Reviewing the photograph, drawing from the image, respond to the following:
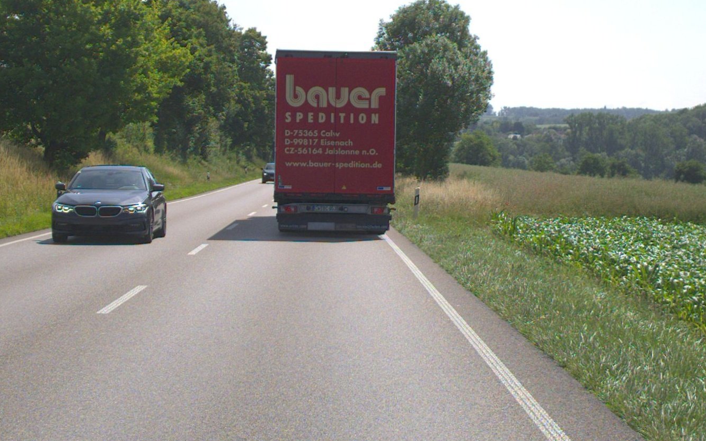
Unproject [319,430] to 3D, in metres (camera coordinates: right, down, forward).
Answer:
(-0.19, 1.19, 10.35)

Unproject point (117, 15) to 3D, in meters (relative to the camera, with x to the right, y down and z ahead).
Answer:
(-8.31, -7.20, 63.82)

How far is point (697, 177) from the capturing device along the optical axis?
209ft

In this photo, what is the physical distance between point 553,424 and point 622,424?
0.42m

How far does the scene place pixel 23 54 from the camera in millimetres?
68807

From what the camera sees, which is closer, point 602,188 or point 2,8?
point 602,188

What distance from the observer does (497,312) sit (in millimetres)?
18977

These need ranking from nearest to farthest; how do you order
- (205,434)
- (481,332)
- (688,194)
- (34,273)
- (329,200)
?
1. (205,434)
2. (481,332)
3. (34,273)
4. (329,200)
5. (688,194)

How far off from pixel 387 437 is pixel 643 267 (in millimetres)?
22344

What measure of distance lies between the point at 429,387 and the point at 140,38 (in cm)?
5278

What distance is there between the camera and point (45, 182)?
2172 inches

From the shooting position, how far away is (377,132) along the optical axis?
123 feet

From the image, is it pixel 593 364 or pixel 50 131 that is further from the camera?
pixel 50 131

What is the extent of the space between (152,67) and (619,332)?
50.6 metres

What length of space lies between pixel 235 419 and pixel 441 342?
513cm

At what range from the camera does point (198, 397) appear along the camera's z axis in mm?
11742

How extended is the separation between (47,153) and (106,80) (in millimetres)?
3317

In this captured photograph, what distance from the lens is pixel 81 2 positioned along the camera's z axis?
64.6 m

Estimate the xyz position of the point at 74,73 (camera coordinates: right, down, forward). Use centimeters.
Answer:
(-999, -522, 6497)

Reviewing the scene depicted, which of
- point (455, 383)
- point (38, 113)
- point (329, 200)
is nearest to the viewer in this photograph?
point (455, 383)

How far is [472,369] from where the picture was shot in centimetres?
1372

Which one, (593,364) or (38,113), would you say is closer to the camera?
(593,364)

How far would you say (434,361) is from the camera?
14112mm
